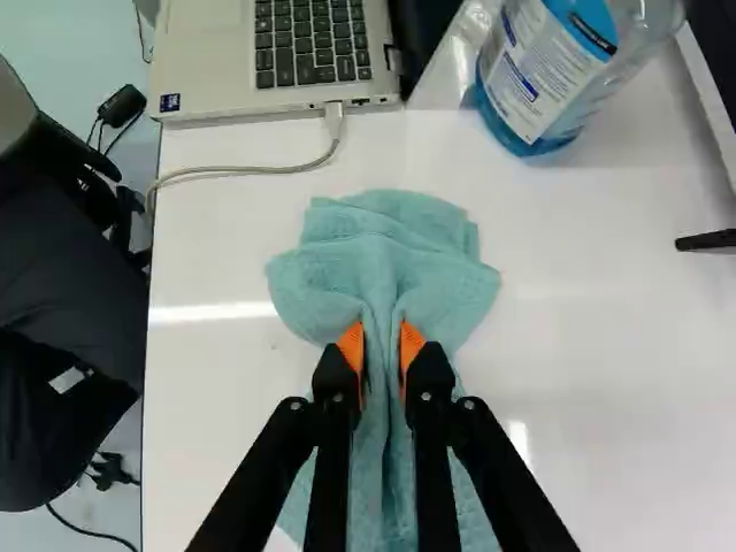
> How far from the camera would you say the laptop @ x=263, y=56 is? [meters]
Roughly 0.243 m.
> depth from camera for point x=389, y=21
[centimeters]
Roughly 25.5 cm.
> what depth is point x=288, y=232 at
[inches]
Roughly 9.0 in.
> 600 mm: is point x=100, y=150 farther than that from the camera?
Yes.
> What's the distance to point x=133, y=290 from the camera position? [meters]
Roughly 0.439 m.
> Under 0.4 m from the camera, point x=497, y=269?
Yes.
